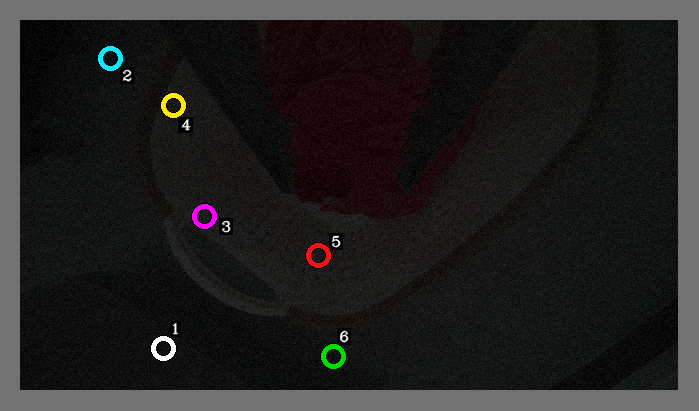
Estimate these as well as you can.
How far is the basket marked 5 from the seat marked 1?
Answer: 18.2 centimeters
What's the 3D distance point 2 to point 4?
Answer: 25.0 centimeters
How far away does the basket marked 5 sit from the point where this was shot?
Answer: 27.0 centimeters
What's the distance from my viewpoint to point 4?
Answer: 16.7 centimeters
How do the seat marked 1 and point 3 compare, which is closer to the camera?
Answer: point 3
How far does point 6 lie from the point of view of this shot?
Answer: 37.9 centimeters
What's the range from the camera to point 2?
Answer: 29.7 centimeters
